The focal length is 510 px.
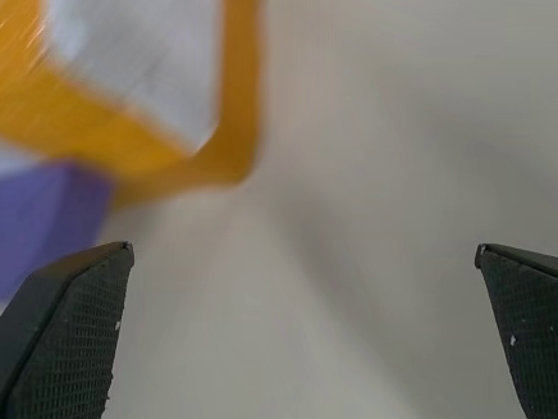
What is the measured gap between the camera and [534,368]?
82mm

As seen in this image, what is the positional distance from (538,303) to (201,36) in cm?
16.1

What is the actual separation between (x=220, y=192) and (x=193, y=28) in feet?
0.219

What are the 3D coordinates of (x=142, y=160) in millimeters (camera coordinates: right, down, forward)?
(-55, -20, 203)

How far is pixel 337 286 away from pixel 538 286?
0.099m

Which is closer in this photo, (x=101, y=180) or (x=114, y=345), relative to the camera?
(x=114, y=345)

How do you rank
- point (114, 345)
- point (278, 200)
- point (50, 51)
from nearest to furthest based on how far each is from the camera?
1. point (114, 345)
2. point (50, 51)
3. point (278, 200)

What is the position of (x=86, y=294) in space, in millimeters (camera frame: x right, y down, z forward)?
(-29, 13, 76)

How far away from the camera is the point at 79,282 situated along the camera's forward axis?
0.074 meters

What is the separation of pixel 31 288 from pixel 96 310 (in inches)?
0.47

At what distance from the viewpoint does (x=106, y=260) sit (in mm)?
86

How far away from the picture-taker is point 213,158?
204 millimetres

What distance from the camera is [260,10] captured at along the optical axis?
0.236 m

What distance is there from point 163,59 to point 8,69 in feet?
0.169

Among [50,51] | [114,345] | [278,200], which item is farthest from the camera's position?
[278,200]

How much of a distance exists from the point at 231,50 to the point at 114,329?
0.497ft

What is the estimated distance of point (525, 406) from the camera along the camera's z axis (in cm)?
8.5

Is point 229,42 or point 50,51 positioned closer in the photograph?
point 50,51

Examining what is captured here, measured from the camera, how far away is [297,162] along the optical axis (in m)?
0.204

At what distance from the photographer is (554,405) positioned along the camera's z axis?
0.077 metres

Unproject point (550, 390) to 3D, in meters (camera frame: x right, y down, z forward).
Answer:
(0.042, 0.028, 0.078)

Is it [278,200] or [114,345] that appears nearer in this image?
[114,345]

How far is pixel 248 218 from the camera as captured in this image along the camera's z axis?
20.6cm
